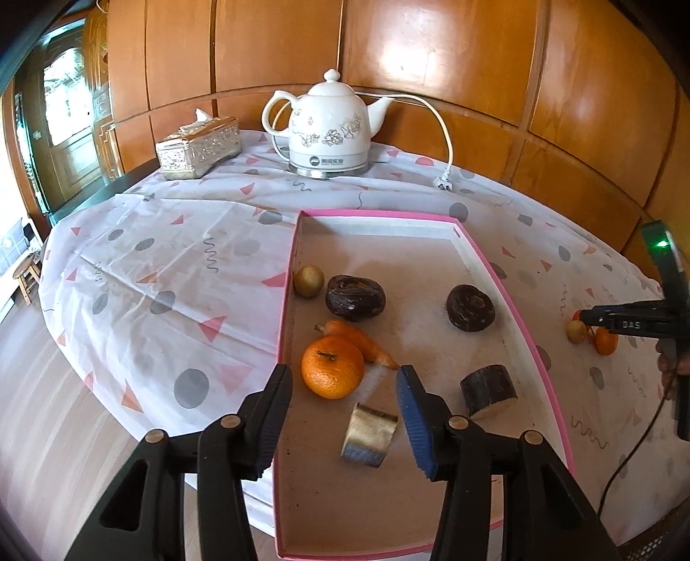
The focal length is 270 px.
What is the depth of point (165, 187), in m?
0.402
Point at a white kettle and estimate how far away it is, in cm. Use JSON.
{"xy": [331, 127], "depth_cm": 35.5}
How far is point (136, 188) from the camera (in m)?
0.427
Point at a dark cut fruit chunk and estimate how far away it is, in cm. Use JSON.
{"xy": [470, 310], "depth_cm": 19.7}
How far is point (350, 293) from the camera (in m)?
0.192
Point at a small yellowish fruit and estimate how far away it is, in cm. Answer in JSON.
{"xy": [307, 281], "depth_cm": 21.1}
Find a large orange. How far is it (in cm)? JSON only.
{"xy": [331, 363], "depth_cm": 14.7}
